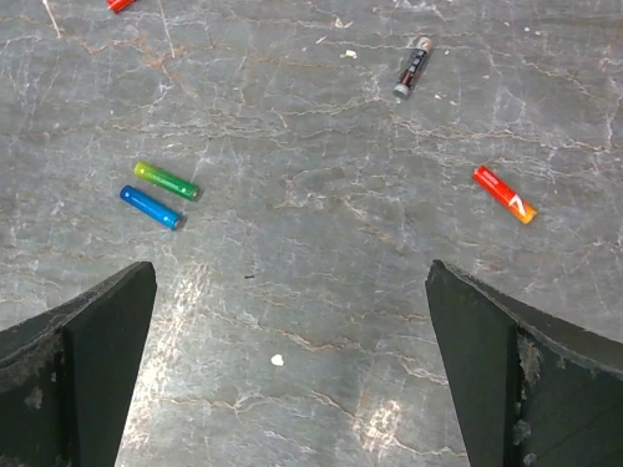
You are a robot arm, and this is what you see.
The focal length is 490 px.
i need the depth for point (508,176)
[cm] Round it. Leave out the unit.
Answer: 30
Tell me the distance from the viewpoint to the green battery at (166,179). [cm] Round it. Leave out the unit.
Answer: 30
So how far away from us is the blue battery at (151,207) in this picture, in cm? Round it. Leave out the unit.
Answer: 30
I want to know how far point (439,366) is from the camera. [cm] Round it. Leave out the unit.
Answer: 28
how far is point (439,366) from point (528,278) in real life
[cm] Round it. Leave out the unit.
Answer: 7
